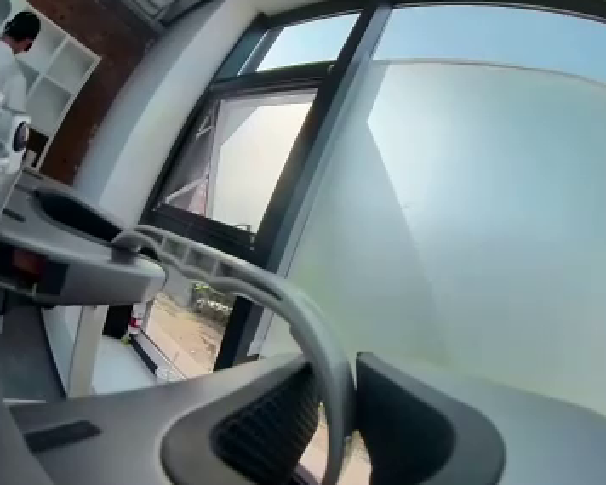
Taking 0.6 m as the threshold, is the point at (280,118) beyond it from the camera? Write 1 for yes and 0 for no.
1
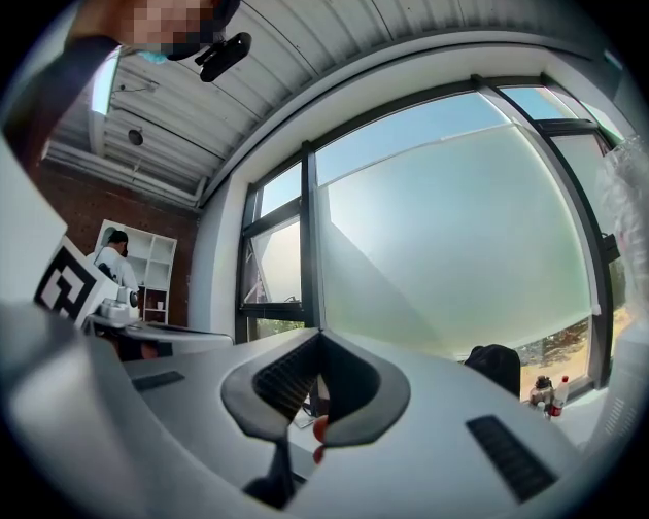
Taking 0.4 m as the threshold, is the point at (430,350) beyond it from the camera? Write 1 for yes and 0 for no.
1
